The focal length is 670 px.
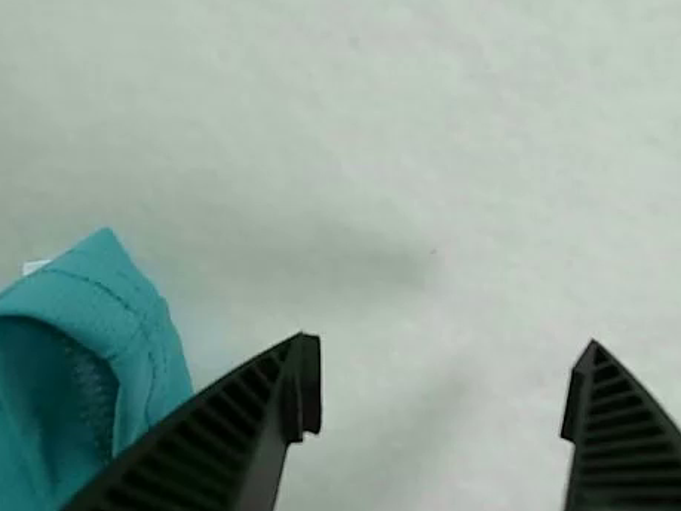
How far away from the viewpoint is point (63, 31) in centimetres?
13.7

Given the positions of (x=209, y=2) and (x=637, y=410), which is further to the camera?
(x=209, y=2)

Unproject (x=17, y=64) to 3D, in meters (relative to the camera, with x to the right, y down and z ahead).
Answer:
(-0.066, -0.039, 0.140)

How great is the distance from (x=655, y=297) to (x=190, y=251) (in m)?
0.106

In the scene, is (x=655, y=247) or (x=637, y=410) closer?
(x=637, y=410)

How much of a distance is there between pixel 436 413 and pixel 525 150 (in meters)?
0.067

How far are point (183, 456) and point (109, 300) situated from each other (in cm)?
3.9

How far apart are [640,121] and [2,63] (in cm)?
13.2

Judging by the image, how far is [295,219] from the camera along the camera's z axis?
0.149 m

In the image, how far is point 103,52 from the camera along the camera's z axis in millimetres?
138

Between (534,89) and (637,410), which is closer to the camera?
(637,410)

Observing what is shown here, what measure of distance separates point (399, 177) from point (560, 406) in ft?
0.228

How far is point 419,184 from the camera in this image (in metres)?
0.145

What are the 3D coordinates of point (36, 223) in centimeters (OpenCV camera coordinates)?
(-6.8, -0.7, 15.2)

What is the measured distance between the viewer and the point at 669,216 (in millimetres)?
145

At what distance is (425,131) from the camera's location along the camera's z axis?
141 mm

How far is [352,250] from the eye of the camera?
15.1 cm

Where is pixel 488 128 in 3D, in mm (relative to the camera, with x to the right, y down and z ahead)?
(31, -27, 140)

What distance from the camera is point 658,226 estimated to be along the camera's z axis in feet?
0.477

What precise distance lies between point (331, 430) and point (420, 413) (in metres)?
0.023

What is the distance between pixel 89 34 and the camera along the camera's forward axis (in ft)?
0.449
